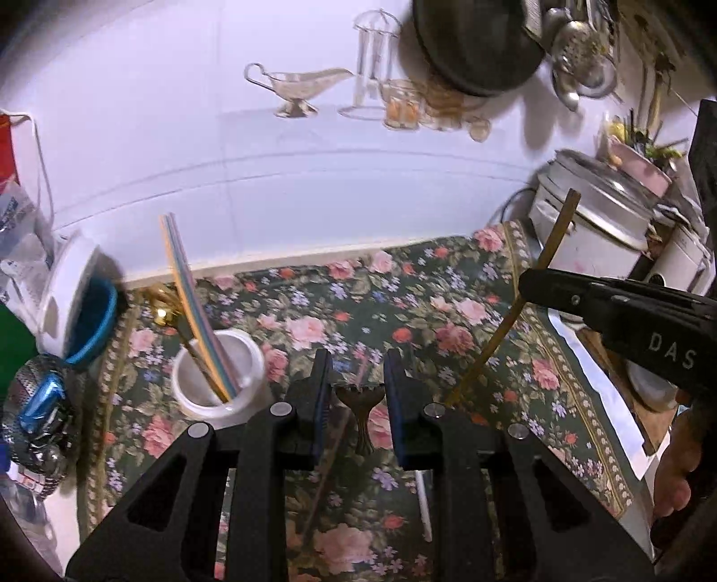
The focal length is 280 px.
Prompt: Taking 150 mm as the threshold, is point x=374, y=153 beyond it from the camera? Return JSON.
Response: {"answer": true}

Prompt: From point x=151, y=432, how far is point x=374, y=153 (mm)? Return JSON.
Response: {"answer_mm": 476}

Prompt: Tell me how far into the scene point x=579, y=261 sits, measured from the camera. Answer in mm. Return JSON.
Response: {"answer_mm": 337}

